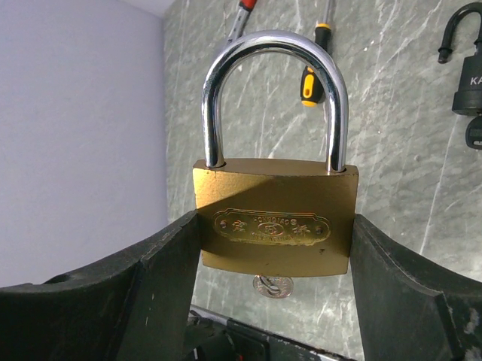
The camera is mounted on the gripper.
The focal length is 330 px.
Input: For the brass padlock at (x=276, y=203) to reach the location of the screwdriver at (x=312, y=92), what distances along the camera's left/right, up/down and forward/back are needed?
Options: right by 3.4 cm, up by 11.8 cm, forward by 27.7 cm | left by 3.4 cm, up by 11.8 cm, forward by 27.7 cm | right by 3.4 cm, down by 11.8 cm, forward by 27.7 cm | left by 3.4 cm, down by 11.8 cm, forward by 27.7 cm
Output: right by 3.4 cm, up by 11.8 cm, forward by 27.7 cm
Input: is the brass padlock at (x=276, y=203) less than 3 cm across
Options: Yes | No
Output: No
